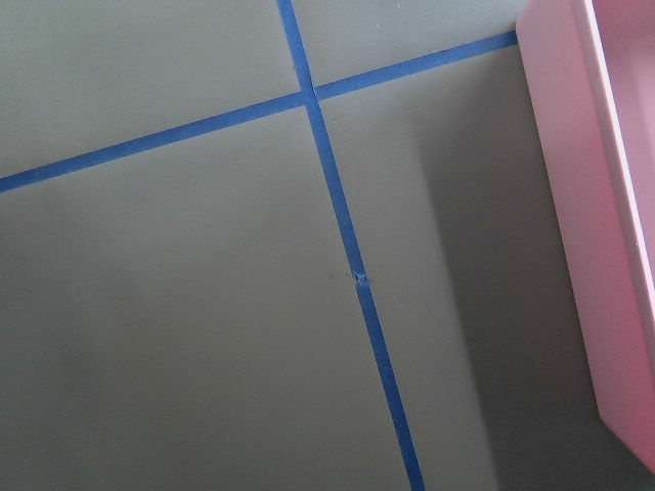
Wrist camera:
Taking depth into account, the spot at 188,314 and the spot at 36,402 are 134 mm apart.
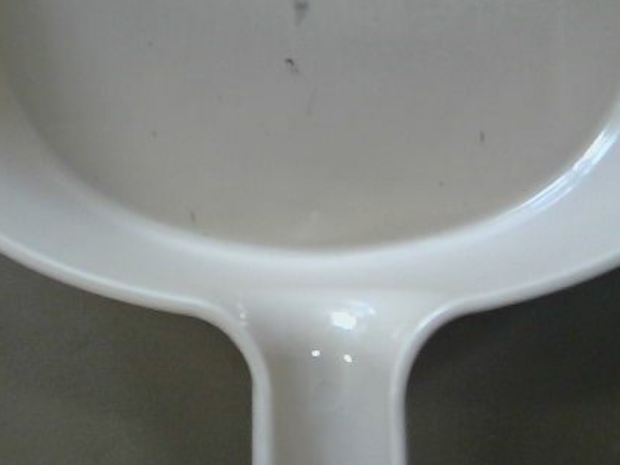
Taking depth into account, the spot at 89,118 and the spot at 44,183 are 22 mm apart.
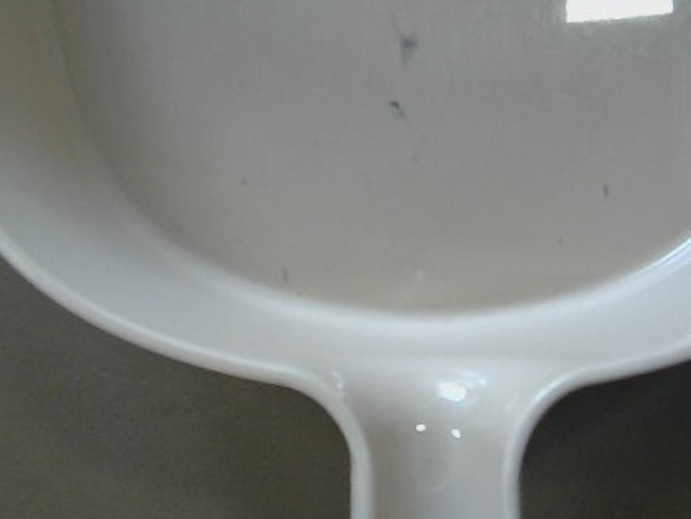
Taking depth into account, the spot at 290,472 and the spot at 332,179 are 79 mm apart.
